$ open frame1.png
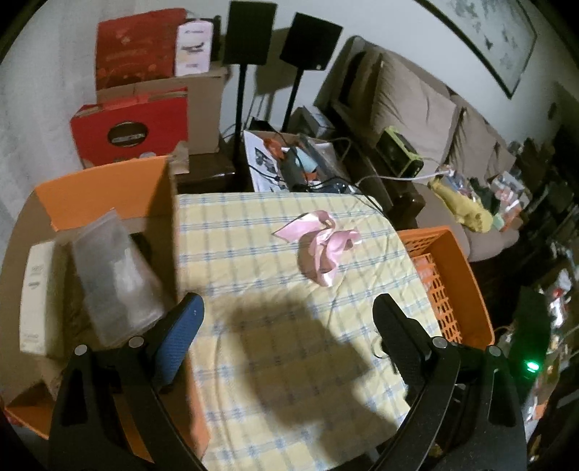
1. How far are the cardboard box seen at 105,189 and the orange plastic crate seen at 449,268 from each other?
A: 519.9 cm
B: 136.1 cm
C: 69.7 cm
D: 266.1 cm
C
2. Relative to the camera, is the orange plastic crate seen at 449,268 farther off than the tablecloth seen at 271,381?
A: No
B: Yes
B
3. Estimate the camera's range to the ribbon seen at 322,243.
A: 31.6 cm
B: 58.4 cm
A
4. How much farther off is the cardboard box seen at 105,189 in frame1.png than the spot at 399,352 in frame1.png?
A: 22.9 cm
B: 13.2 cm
B
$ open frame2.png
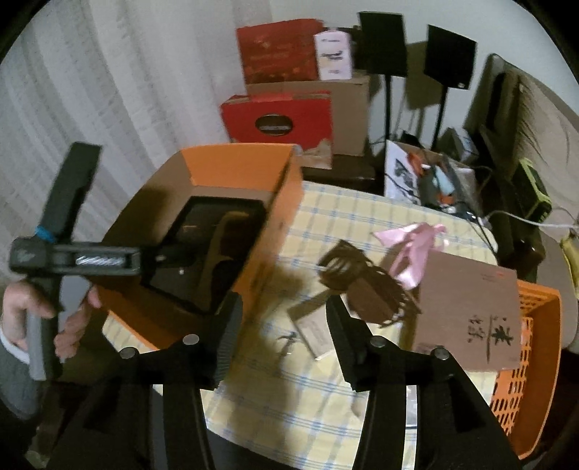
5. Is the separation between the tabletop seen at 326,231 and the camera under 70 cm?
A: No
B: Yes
B
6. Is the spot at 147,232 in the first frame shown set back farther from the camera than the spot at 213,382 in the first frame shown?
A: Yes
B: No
A
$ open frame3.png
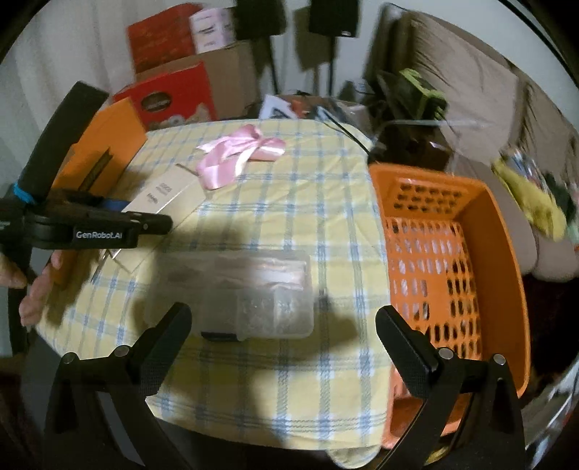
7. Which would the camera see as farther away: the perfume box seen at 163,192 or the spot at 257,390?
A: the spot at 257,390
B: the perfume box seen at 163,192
B
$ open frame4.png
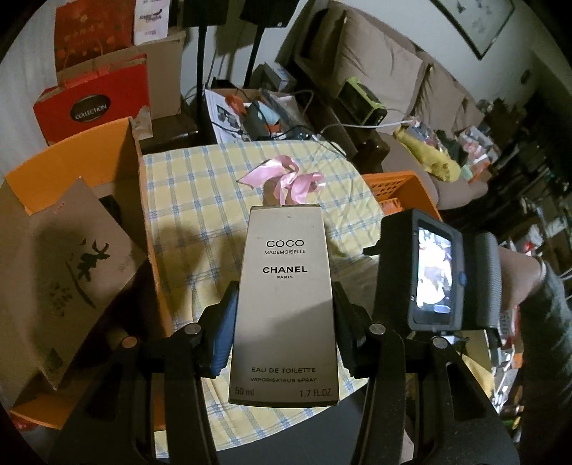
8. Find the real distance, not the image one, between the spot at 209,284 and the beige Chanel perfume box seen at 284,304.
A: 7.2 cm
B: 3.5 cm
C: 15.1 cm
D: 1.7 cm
C
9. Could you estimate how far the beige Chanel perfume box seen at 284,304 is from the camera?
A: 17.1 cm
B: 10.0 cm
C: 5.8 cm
B
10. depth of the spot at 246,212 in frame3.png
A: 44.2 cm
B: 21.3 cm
B
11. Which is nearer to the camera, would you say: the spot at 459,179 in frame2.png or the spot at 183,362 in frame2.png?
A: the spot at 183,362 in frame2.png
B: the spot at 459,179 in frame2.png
A
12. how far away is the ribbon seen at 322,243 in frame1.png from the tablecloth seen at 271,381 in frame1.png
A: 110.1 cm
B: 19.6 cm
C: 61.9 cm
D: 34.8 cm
B
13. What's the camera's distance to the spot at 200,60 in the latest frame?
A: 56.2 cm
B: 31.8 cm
A
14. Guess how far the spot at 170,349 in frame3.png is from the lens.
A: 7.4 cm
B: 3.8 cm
A
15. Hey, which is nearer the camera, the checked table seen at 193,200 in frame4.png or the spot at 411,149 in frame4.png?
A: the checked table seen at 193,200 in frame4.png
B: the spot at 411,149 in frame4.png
A
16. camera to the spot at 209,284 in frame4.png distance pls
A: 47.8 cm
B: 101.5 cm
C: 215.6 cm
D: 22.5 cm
D
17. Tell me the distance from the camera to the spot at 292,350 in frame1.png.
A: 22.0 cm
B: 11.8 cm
A
